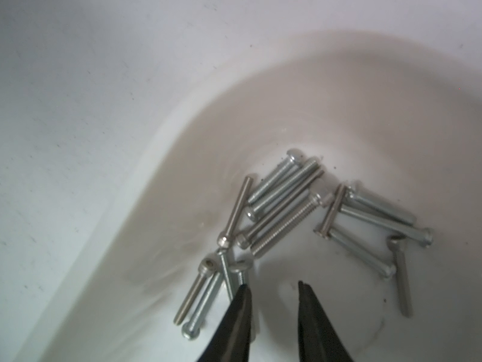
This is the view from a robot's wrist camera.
To aim the arm at the screw at <320, 196>, jog it 25 mm right and 34 mm up.
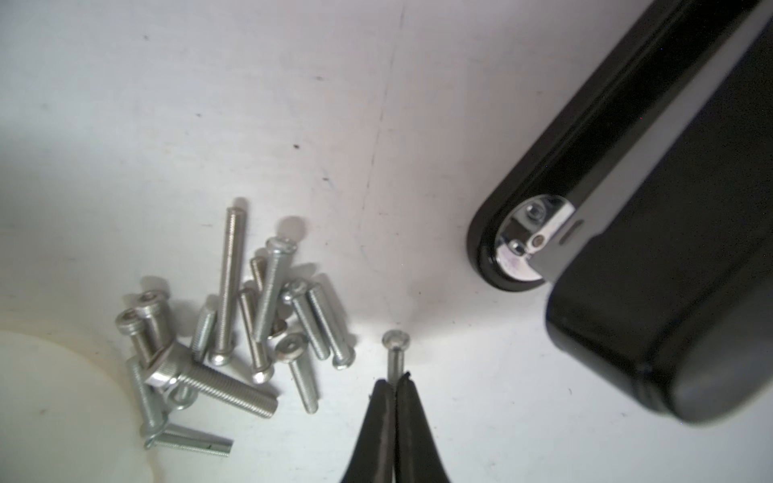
To aim the arm at the pale-grey screw at <344, 354>, jog it 17 mm left and 3 mm up.
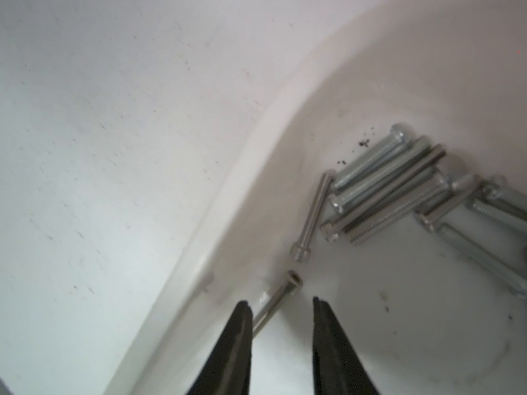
To aim the arm at the screw at <522, 284>, jog it 89 mm right and 12 mm up.
